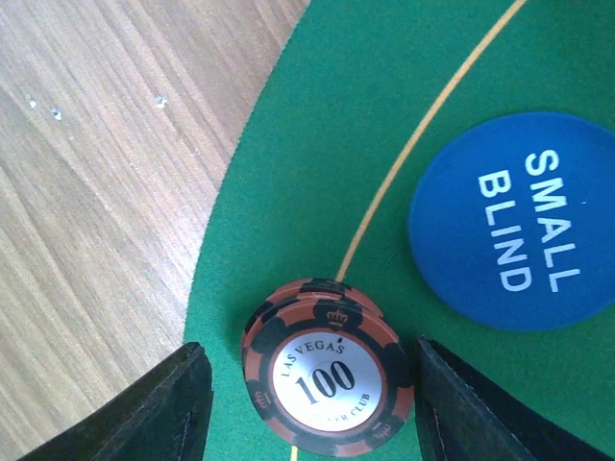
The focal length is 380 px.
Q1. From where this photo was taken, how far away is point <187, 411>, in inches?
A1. Approx. 3.2 in

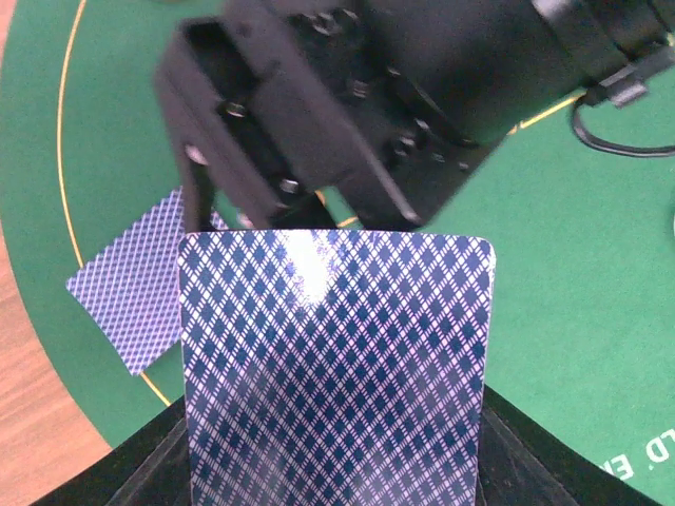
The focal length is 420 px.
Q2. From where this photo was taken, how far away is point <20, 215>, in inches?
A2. Approx. 8.6 in

